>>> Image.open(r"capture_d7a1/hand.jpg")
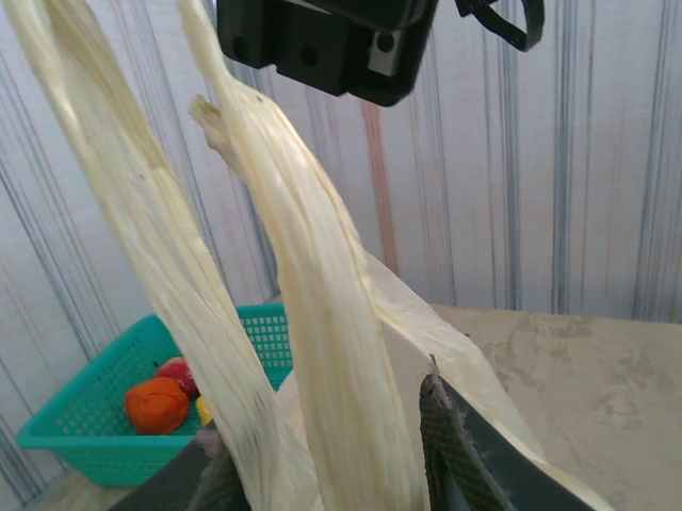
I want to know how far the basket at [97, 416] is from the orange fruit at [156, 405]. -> roughly 7.9 centimetres
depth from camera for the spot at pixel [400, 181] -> roughly 74.9 centimetres
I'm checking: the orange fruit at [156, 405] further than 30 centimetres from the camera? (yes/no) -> yes
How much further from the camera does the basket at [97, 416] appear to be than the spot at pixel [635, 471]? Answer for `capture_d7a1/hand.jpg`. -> roughly 13.0 centimetres
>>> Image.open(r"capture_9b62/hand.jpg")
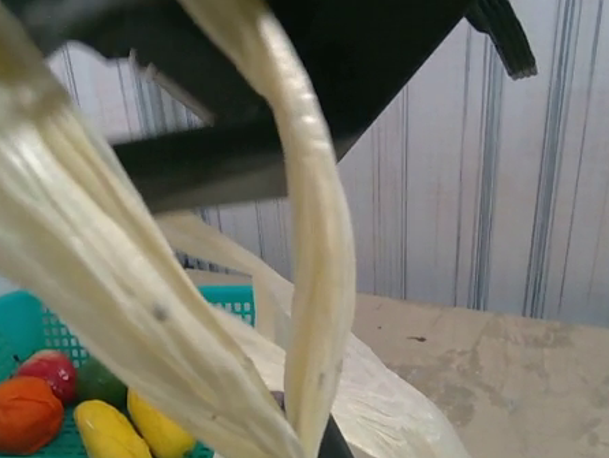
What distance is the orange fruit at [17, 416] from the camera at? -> roughly 48.8 centimetres
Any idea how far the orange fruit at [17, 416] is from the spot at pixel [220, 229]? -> roughly 46.7 centimetres
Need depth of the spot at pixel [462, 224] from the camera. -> roughly 74.1 centimetres
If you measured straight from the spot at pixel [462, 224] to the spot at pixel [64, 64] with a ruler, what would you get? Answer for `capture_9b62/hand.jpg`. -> roughly 56.5 centimetres
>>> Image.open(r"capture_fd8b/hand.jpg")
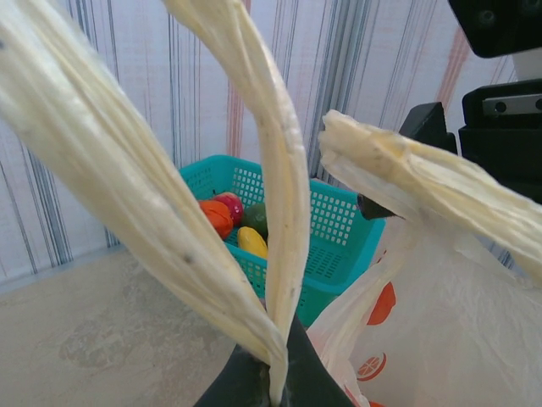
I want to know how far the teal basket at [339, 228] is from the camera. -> roughly 59.7 centimetres
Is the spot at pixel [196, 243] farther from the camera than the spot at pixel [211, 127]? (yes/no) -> no
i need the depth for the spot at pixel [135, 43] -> roughly 48.0 centimetres
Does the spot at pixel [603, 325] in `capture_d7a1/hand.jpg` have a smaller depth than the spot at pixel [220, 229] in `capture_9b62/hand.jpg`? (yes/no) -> yes
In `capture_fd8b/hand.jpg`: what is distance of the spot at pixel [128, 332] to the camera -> roughly 40.9 centimetres
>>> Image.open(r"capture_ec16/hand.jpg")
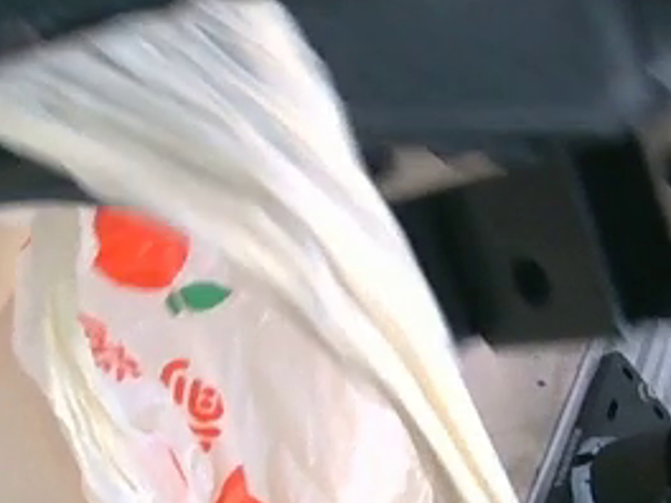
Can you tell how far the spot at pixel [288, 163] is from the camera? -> roughly 8.5 centimetres
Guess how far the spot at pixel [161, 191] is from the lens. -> roughly 8.4 centimetres
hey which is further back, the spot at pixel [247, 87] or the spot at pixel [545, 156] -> the spot at pixel [545, 156]
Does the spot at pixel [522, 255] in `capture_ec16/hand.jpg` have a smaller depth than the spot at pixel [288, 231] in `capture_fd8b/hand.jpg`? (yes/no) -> no
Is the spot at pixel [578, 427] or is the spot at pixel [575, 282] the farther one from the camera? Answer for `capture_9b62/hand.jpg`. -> the spot at pixel [575, 282]
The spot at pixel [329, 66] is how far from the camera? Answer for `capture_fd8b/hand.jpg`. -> roughly 79.6 centimetres
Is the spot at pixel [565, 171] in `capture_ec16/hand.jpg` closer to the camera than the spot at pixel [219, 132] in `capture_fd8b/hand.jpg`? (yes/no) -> yes
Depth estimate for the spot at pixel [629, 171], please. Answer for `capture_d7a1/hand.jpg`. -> roughly 58.6 centimetres
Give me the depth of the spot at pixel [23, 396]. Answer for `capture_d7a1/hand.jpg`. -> roughly 50.8 centimetres
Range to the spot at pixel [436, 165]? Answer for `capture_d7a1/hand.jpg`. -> roughly 70.7 centimetres
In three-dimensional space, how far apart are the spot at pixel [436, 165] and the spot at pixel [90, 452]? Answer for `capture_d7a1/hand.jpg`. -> roughly 62.3 centimetres
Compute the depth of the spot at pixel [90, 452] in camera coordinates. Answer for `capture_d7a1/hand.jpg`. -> roughly 42.8 centimetres
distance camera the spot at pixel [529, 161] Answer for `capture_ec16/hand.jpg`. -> roughly 12.2 centimetres
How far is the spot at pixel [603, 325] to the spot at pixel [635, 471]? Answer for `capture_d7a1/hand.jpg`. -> roughly 25.7 centimetres
